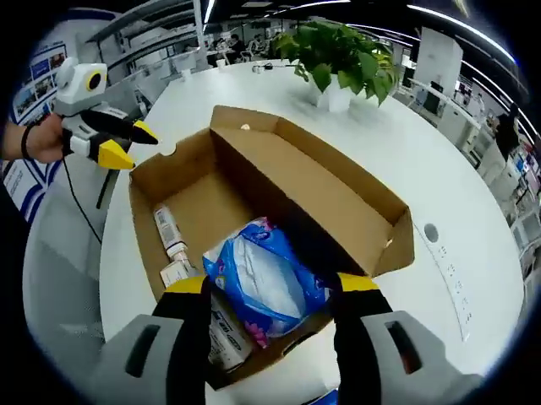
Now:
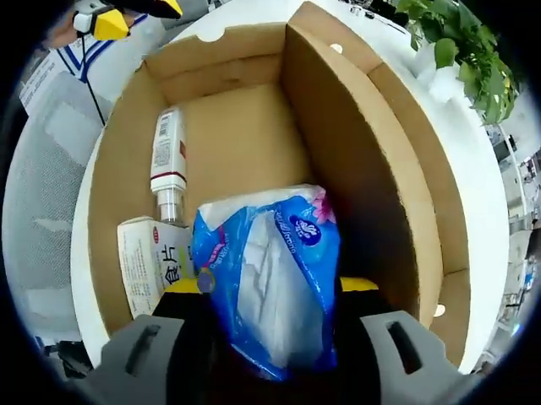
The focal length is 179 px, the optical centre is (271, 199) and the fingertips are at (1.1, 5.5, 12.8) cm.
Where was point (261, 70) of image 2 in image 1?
[206, 162]
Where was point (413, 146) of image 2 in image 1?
[320, 162]
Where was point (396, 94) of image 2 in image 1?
[295, 135]
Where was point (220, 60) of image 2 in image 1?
[179, 165]
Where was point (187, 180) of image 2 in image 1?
[187, 246]
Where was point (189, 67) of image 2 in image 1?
[162, 175]
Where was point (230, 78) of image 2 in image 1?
[189, 174]
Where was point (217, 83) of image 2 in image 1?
[183, 180]
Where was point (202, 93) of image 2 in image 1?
[176, 190]
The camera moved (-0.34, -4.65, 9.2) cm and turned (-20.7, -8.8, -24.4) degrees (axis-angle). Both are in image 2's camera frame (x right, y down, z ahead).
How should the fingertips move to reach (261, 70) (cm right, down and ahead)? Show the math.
Same point in image 1: (206, 162)
Lens distortion: too large to triangulate
Depth ≈ 16.6 cm
Right of the camera ≈ -1.1 cm
Down from the camera ≈ -14.9 cm
From the fingertips = (right, down, depth) − fingertips = (-1.1, -14.9, 16.6) − (1.1, 5.5, 12.8) = (-2.2, -20.4, 3.8) cm
Between the fingers? no
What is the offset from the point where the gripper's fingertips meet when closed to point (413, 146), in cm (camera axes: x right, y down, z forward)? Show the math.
Same point in image 1: (320, 162)
Lens distortion: too large to triangulate
Depth ≈ 15.5 cm
Right of the camera ≈ 16.9 cm
Down from the camera ≈ -6.3 cm
From the fingertips = (right, down, depth) − fingertips = (16.9, -6.3, 15.5) − (1.1, 5.5, 12.8) = (15.8, -11.8, 2.7) cm
Between the fingers? no
